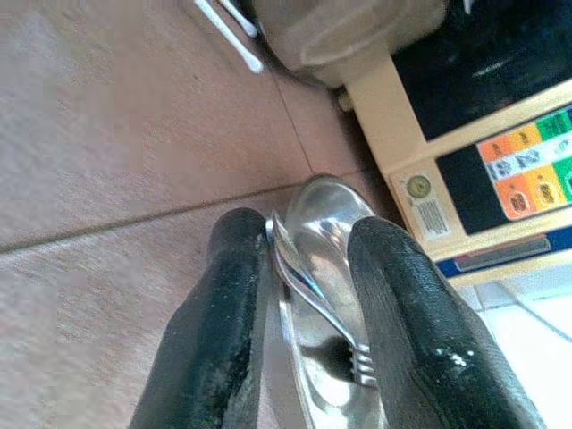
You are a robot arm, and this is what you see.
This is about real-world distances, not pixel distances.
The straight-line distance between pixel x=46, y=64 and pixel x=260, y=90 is fourteen centimetres.
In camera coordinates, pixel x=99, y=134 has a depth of twelve centimetres.
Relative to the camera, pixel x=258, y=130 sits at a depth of twenty-two centimetres.
